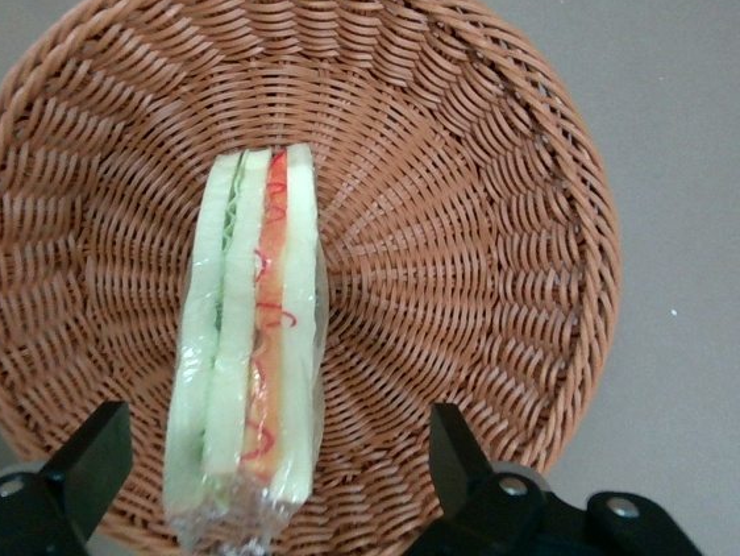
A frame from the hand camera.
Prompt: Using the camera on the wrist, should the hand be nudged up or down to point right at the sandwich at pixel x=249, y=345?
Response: Up.

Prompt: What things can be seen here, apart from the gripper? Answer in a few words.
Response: A wrapped sandwich, a woven basket, a grey surface

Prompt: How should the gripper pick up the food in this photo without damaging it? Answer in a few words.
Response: Gently, by its sides, without squeezing hard

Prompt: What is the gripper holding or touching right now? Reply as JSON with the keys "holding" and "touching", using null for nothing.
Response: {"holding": null, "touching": null}

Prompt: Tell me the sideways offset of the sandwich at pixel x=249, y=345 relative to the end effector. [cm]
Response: Left: 1.3 cm.

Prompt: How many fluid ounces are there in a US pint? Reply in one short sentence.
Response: A US pint has 16 US fluid ounces.

